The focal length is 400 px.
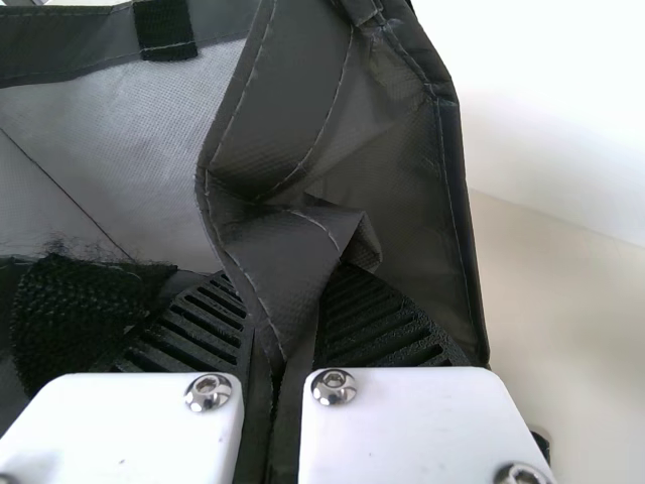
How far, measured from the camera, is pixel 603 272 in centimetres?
35.9

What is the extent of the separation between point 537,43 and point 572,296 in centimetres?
21.9

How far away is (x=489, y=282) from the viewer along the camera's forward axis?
40.3cm

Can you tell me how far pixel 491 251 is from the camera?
426mm

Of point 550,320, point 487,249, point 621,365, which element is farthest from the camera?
point 487,249

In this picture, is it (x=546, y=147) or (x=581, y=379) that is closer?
(x=581, y=379)

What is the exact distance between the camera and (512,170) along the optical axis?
1.388 feet

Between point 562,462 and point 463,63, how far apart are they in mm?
343

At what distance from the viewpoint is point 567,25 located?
276 millimetres

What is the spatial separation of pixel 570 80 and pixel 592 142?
58 millimetres

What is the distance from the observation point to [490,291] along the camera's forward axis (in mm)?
396

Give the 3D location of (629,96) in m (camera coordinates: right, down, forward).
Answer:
(0.218, -0.103, 0.279)

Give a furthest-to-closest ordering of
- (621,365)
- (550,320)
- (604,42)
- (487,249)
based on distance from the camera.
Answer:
(487,249) → (550,320) → (621,365) → (604,42)

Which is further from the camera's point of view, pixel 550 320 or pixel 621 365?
pixel 550 320

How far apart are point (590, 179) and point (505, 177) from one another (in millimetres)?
96

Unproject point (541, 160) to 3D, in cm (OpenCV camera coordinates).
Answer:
(21.3, -7.8, 38.3)

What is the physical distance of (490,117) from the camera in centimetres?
39.4

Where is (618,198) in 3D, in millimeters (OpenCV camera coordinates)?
(260, -38, 345)

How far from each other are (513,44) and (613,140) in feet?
0.361

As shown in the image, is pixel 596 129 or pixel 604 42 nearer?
pixel 604 42

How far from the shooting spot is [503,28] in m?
0.315

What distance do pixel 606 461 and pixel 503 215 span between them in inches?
9.99

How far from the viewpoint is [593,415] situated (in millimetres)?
295
